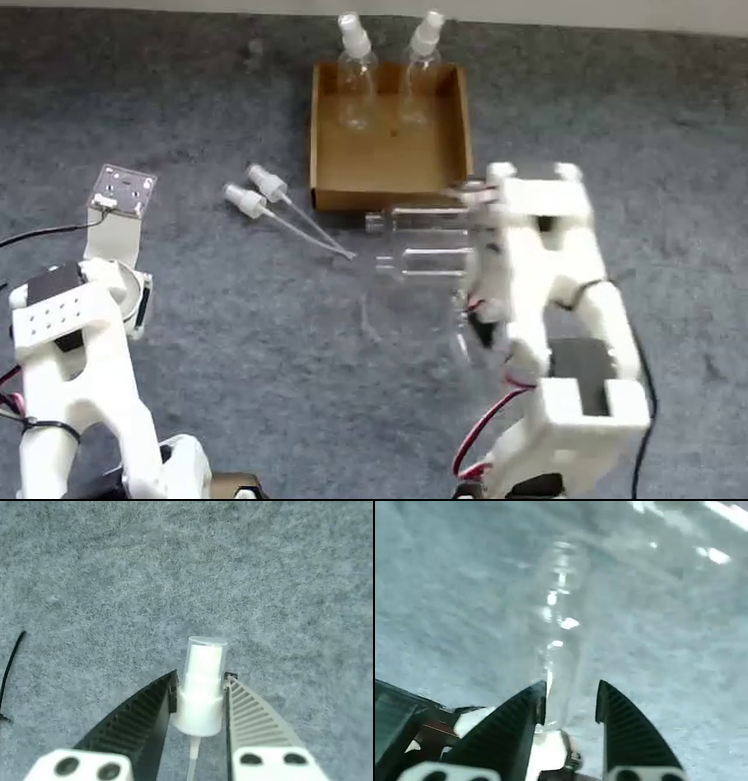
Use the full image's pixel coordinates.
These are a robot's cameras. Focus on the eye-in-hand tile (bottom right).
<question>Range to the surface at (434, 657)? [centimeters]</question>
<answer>19.3 centimeters</answer>
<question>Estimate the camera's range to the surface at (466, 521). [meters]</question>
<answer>0.115 meters</answer>
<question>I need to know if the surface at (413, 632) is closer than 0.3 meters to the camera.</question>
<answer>Yep</answer>
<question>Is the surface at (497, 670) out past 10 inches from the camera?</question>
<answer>Nope</answer>
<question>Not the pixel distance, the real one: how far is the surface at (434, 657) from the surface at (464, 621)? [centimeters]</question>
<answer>5.4 centimeters</answer>
